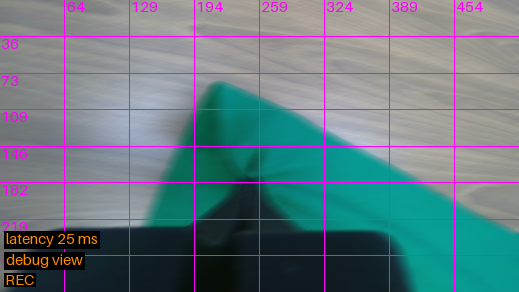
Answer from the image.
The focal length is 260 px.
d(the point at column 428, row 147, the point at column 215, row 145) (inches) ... 8.6
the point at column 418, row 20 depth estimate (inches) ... 10.1
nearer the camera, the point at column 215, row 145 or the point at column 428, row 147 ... point at column 215, row 145
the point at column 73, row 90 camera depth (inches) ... 7.3
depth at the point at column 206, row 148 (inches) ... 8.2
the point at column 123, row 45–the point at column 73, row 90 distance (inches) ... 1.9
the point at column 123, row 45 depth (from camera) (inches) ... 7.6
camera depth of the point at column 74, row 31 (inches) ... 7.2
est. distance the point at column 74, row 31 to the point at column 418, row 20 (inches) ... 11.8
